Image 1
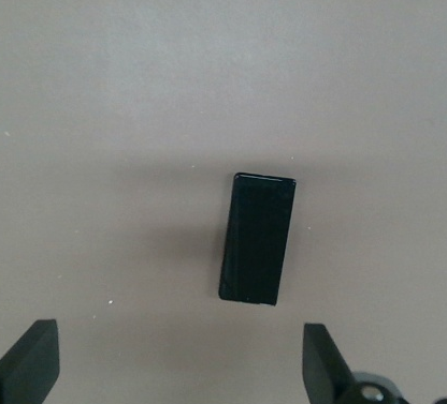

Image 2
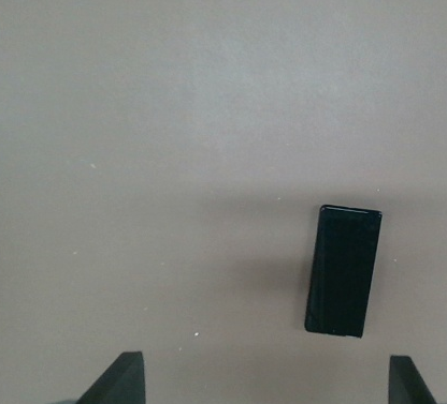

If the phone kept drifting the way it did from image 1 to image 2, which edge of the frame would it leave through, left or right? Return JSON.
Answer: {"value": "right"}
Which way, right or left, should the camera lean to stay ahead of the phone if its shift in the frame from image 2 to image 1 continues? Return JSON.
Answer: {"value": "left"}
